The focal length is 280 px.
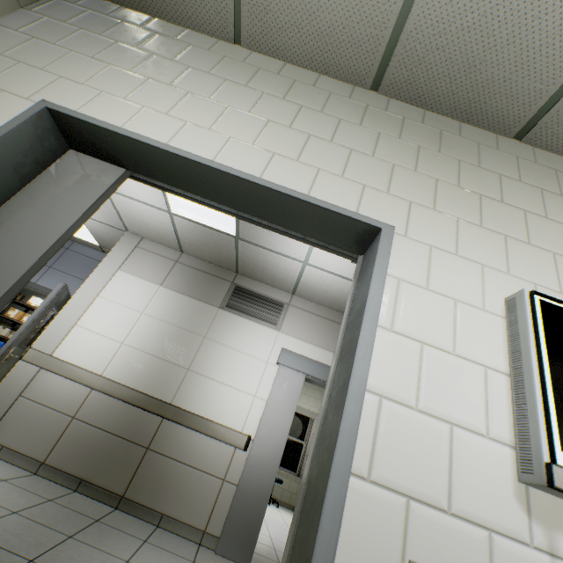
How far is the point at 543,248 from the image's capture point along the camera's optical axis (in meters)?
1.42

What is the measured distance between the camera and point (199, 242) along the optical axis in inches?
170

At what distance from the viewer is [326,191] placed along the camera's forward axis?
1.40 m

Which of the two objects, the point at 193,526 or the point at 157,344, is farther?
the point at 157,344

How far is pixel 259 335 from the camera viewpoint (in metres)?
4.30

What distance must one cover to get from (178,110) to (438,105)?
1654 mm

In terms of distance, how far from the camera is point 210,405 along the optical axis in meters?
3.75

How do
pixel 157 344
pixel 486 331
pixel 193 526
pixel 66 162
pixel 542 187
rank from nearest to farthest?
pixel 486 331 → pixel 66 162 → pixel 542 187 → pixel 193 526 → pixel 157 344

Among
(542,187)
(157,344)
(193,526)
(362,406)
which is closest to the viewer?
(362,406)

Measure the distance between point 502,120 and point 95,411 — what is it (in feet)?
16.2

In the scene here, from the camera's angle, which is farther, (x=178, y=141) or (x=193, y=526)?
(x=193, y=526)

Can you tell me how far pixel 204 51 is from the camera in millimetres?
1879

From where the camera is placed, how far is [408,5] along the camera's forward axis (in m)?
1.55

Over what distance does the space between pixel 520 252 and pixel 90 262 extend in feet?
22.3

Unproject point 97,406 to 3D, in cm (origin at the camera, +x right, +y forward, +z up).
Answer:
(-233, 357, -159)

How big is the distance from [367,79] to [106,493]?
470 centimetres

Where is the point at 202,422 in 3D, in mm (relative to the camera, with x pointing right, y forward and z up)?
(-1006, 3598, -1804)

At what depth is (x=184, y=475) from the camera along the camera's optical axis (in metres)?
3.36

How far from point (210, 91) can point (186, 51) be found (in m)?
0.47

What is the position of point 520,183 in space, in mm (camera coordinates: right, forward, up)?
(1410, 1662, 579)

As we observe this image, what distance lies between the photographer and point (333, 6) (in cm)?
164

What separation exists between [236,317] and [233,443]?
1.71m

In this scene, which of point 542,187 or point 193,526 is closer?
point 542,187
